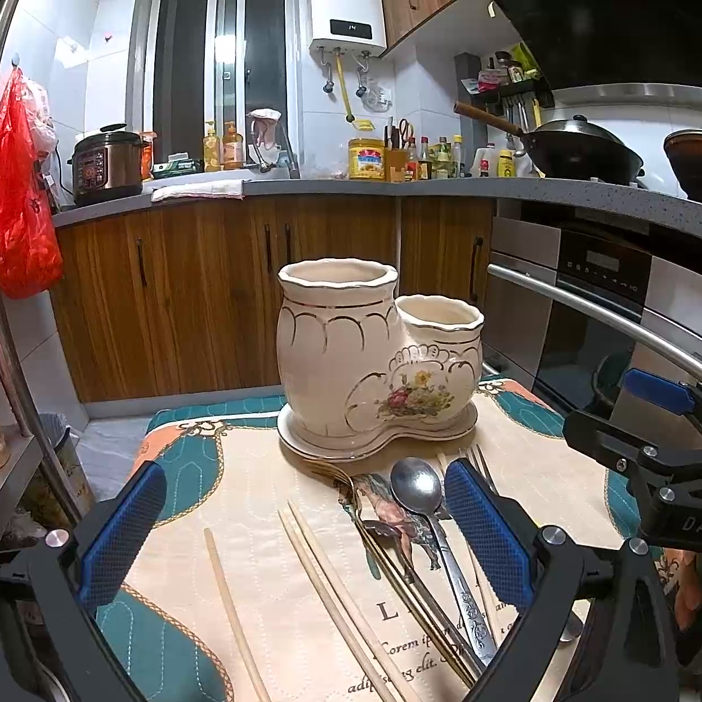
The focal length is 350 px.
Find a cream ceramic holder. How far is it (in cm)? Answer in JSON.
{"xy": [374, 355], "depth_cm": 22.5}
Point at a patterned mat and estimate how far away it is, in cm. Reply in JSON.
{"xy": [262, 563], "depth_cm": 19.5}
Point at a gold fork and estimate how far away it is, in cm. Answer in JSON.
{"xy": [363, 524], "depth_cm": 21.9}
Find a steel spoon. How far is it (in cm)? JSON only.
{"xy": [419, 496], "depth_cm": 23.1}
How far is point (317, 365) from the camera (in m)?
0.228
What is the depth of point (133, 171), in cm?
99.1
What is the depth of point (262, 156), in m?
1.212
